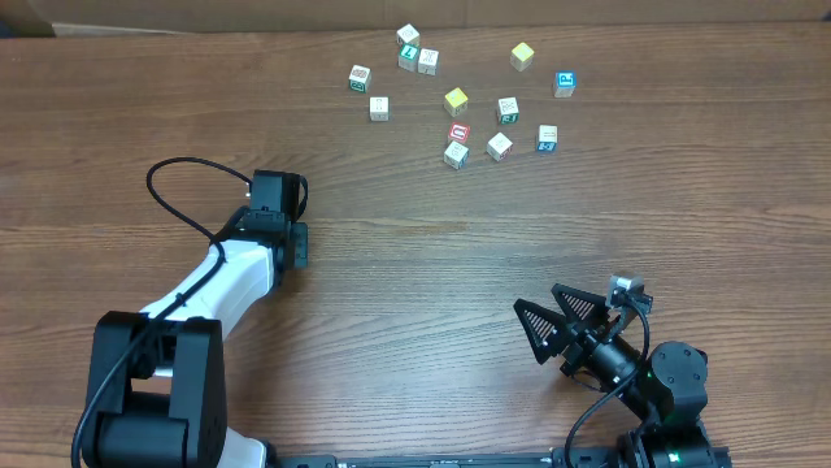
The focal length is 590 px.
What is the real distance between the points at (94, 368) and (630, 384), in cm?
55.4
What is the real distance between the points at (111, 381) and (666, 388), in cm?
51.3
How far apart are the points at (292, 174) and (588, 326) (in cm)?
40.2
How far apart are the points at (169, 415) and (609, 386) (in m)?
0.488
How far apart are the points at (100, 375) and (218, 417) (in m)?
0.095
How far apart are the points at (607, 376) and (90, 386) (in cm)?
53.5
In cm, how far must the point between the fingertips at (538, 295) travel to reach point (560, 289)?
4.7
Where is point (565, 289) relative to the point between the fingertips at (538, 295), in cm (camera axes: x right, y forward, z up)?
4.2, 2.5, 0.6
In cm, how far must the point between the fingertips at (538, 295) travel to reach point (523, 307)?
5.3
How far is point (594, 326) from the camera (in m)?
0.700
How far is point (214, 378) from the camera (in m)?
0.462
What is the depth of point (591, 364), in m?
0.707
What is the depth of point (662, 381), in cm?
60.3
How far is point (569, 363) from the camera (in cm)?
70.5
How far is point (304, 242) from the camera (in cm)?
84.6
